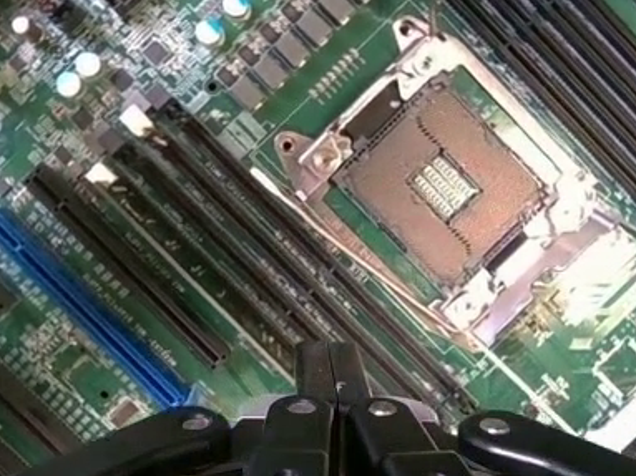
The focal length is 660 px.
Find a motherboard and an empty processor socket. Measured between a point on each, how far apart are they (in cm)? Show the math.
Motherboard: at (243, 53), depth ≈ 22.1 cm
Empty processor socket: at (442, 178), depth ≈ 22.3 cm
Offset in the image plane ≈ 8.0 cm
Depth offset = 22.3 - 22.1 = 0.2 cm
Straight-line distance = √(offset in the image plane² + depth offset²) = √(8.0² + 0.2²) = 8.0 cm
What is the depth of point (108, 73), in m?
0.222
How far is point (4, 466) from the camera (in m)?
0.225
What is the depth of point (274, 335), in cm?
22.3
